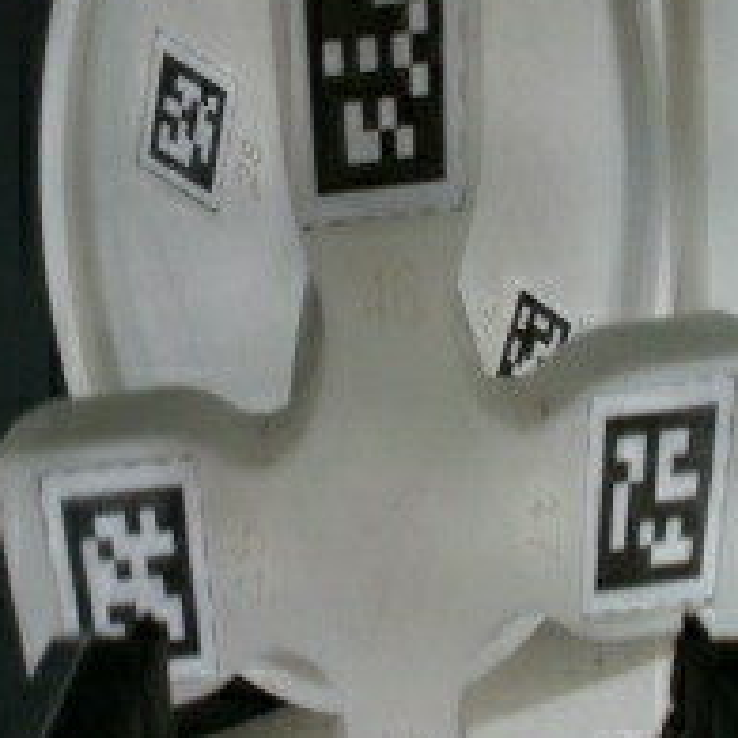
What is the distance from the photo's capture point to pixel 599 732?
0.219 m

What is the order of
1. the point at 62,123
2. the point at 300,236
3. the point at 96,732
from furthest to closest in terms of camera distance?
the point at 62,123, the point at 300,236, the point at 96,732

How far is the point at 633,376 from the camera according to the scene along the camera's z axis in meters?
0.102

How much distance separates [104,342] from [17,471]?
0.359 feet

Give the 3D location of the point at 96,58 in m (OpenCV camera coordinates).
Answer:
(-0.083, -0.054, 0.187)

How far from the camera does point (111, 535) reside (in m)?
0.103

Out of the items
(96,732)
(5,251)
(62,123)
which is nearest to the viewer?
(96,732)

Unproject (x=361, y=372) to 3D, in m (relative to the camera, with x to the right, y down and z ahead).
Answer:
(-0.001, 0.000, 0.099)

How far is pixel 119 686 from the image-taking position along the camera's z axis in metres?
0.076

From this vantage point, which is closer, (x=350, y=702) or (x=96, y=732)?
(x=96, y=732)

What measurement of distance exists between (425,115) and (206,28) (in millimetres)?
121

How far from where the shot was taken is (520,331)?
21.4 centimetres

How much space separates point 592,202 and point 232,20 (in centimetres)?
12.4

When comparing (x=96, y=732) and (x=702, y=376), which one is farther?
(x=702, y=376)

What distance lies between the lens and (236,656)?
109 millimetres

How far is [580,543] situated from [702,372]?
0.027 metres

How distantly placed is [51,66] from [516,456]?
15.0 centimetres

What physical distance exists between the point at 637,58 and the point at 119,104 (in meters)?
0.166

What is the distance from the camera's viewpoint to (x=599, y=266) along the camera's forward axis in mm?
210

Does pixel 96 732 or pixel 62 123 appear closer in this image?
pixel 96 732

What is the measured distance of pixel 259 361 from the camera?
21.3 cm

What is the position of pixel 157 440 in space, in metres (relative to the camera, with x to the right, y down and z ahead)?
(-0.035, 0.007, 0.100)

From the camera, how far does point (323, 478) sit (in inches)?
4.05
